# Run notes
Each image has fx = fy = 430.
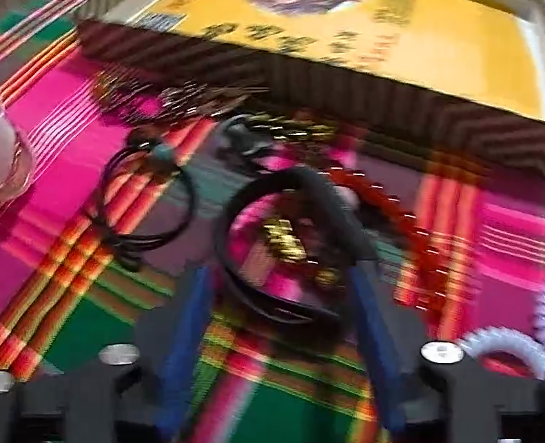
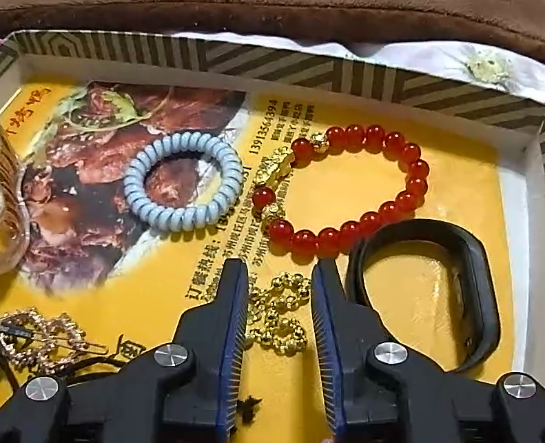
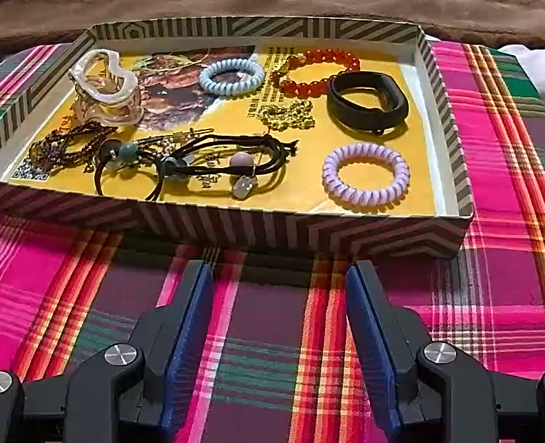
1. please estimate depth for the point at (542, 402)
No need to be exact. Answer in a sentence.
The distance from the camera to the point at (542, 402) is 7 cm.
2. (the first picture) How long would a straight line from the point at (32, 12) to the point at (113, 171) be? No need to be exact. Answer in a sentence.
The straight-line distance between the point at (32, 12) and the point at (113, 171) is 25 cm.
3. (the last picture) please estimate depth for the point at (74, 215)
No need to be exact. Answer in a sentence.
The distance from the camera to the point at (74, 215) is 24 cm.
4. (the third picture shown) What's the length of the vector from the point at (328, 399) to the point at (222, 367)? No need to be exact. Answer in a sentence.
From the point at (328, 399) to the point at (222, 367) it is 5 cm.
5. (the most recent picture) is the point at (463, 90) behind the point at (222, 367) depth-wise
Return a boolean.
true
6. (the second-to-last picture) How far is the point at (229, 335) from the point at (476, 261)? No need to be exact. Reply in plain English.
Straight-line distance, the point at (229, 335) to the point at (476, 261): 10 cm.
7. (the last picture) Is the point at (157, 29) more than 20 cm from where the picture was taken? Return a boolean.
true
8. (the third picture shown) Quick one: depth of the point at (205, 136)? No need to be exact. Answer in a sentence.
The point at (205, 136) appears at a camera distance of 27 cm.
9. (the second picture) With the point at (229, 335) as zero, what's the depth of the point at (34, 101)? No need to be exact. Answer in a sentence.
Subtracting the depth of the point at (229, 335) from that of the point at (34, 101) gives 14 cm.
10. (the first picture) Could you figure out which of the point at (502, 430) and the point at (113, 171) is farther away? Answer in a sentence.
Of the point at (502, 430) and the point at (113, 171), the more remote from the camera is the point at (113, 171).
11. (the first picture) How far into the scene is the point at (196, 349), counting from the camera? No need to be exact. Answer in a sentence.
The camera sees the point at (196, 349) at a depth of 10 cm.
